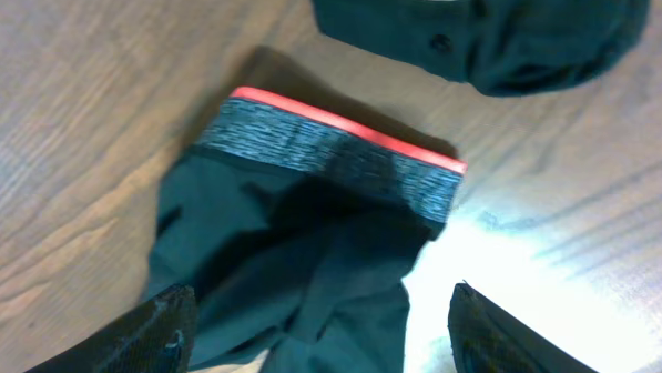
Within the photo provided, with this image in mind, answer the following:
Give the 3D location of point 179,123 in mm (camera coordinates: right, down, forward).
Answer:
(-119, -49, 278)

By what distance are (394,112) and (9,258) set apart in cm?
37.6

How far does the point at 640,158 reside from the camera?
0.250m

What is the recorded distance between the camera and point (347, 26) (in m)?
0.223

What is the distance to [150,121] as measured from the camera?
0.280 m

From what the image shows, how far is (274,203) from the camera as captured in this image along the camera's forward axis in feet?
0.786

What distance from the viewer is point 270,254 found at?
222mm

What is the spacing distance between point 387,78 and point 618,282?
23.4 centimetres

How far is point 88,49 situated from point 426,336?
1.172ft

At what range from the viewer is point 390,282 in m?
0.187

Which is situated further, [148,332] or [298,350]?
[298,350]

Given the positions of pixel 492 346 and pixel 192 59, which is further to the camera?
pixel 192 59

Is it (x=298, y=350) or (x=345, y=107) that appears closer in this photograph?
(x=345, y=107)

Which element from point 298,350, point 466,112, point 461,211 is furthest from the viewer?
point 298,350

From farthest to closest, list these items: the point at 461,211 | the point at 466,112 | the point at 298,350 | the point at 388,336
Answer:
the point at 298,350 > the point at 388,336 > the point at 461,211 > the point at 466,112

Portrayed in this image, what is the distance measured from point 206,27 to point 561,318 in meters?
0.353

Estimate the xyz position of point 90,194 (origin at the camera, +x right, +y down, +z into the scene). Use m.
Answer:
(-0.208, 0.007, 0.303)

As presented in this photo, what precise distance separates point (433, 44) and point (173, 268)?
22.5cm

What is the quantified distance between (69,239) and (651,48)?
46.9 cm

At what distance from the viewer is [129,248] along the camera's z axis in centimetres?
31.4

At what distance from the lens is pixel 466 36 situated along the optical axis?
19.7 cm

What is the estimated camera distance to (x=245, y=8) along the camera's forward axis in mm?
249

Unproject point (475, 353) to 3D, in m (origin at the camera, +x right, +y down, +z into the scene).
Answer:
(0.031, 0.036, 0.079)
